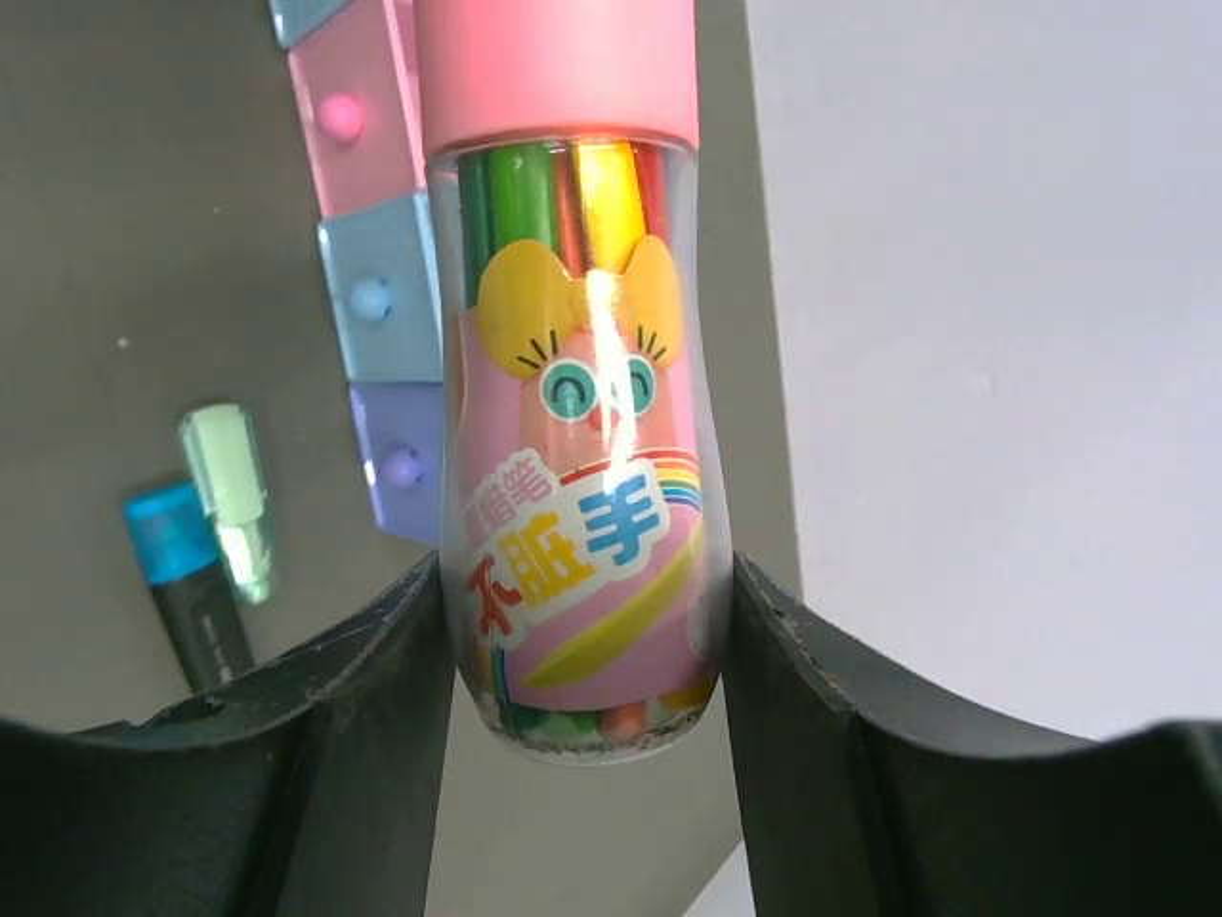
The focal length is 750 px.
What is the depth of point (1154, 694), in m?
0.561
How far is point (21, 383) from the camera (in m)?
0.260
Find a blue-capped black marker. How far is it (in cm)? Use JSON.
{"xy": [172, 533], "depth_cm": 28.6}
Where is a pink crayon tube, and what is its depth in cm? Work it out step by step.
Location: (587, 530)
Edge pixels: (448, 383), (704, 371)
Size in pixels = sqrt((704 - 448)^2 + (383 - 371)^2) = 256 px
True size ≈ 4.0 cm
Distance from the camera = focal length * true size / size in pixels = 750 * 4.0 / 256 = 11.7 cm
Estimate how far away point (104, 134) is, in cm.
27.4
